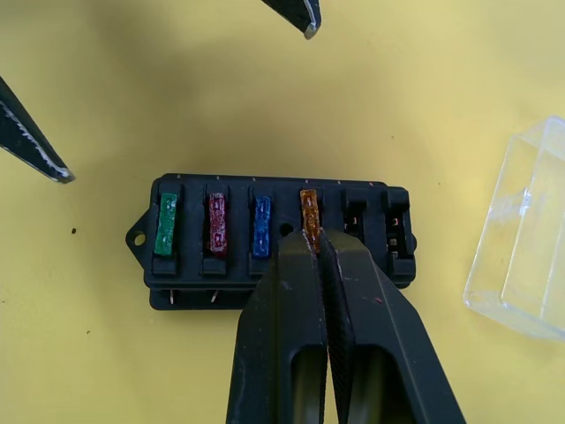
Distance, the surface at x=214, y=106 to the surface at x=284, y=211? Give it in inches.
Looks like 2.5 inches.
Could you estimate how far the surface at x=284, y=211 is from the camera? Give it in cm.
Approximately 12.5 centimeters.
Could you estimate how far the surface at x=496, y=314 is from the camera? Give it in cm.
Somewhere near 14.6 centimeters.
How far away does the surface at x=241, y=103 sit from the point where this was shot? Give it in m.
Approximately 0.156 meters.
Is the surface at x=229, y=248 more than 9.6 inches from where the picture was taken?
no
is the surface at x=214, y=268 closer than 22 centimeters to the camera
yes
